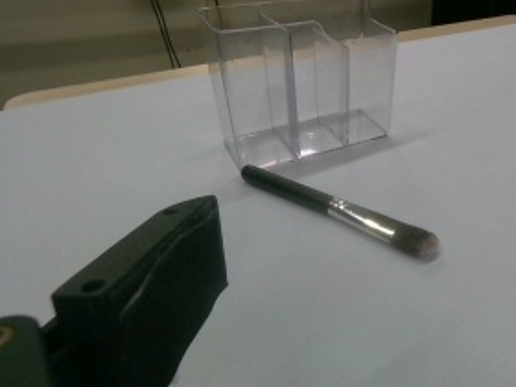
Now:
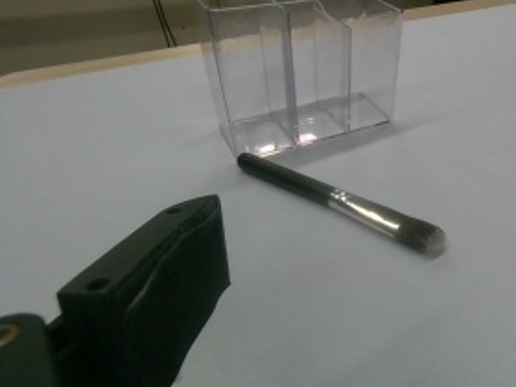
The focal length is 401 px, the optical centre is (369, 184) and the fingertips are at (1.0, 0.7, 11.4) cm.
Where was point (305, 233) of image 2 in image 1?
[305, 240]
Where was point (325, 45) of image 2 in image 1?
[324, 64]
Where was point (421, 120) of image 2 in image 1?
[417, 134]
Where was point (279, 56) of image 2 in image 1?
[281, 75]
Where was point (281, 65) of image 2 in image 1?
[283, 83]
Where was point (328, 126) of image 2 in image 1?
[328, 140]
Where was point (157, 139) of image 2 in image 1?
[164, 153]
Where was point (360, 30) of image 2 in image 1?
[357, 50]
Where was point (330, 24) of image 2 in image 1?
[330, 45]
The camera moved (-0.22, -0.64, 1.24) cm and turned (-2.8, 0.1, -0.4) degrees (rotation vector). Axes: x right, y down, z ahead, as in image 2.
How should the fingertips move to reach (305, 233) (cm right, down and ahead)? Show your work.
Match in image 1: (305, 240)
Lens distortion: small
Without the rotation = (305, 240) rotated by (2.8, -0.1, 0.4) degrees = (304, 220)
Parallax in y = 220 - 233 = -13 px
Pixels from centre = 220 - 184 = 36 px
Depth = (focal length * move down - pixels from centre * move ahead) / parallax = (401 * (-0.64) - 36 * 1.24) / (-13) = (-256.64 - 44.64) / (-13) = -301.28 / (-13) = 23.2 cm
Right of the camera = (x - centre x) * depth / focal length = (305 - 369) * 23.2 / 401 = -3.7 cm
Down from the camera = (y - centre y) * depth / focal length = (233 - 184) * 23.2 / 401 = 2.8 cm
Offset = (right, down, depth) - fingertips = (-3.7, 2.8, 23.2) - (1.0, 0.7, 11.4) = (-4.7, 2.1, 11.8) cm
If I closed now, would that point be between the fingertips? no
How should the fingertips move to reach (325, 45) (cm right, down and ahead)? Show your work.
Match in image 1: (324, 64)
Lens distortion: small
Without the rotation = (324, 64) rotated by (2.8, -0.1, 0.4) degrees = (323, 42)
Parallax in y = 42 - 45 = -3 px, too small to triangulate
Depth by eye ≈ 25.2 cm
Right of the camera = (x - centre x) * depth / focal length = (325 - 369) * 25.2 / 401 = -2.8 cm
Down from the camera = (y - centre y) * depth / focal length = (45 - 184) * 25.2 / 401 = -8.7 cm
Offset = (right, down, depth) - fingertips = (-2.8, -8.7, 25.2) - (1.0, 0.7, 11.4) = (-3.8, -9.4, 13.8) cm
If I closed now, would that point be between the fingertips? no
